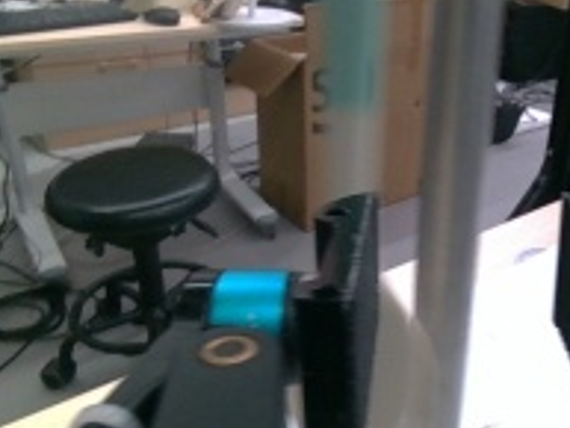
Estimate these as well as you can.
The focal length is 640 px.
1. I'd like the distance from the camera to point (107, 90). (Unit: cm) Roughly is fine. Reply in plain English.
Point (107, 90) lies at roughly 196cm from the camera.
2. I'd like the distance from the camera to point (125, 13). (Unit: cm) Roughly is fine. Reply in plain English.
Point (125, 13) lies at roughly 160cm from the camera.
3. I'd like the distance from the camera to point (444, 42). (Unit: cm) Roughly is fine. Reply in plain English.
Point (444, 42) lies at roughly 16cm from the camera.
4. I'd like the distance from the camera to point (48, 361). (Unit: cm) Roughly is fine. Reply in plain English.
Point (48, 361) lies at roughly 142cm from the camera.
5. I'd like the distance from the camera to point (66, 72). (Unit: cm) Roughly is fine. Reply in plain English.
Point (66, 72) lies at roughly 195cm from the camera.
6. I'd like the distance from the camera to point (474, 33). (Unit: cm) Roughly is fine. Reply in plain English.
Point (474, 33) lies at roughly 16cm from the camera.
